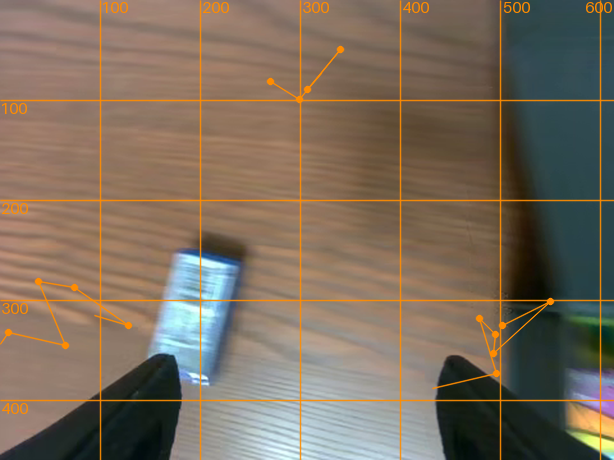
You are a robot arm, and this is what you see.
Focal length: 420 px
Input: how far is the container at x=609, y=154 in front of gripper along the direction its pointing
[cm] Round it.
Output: approximately 13 centimetres
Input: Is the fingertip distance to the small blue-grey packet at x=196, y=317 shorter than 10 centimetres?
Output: nope
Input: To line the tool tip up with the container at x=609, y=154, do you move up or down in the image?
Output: up
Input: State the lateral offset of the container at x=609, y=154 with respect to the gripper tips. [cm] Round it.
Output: right: 15 centimetres
